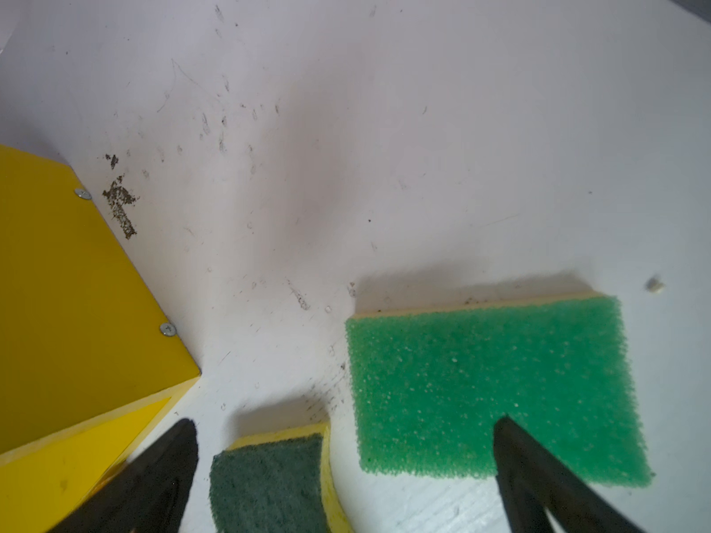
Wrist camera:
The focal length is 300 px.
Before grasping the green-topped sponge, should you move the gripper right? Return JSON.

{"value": true}

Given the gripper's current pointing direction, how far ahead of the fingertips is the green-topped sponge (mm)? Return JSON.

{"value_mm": 32}

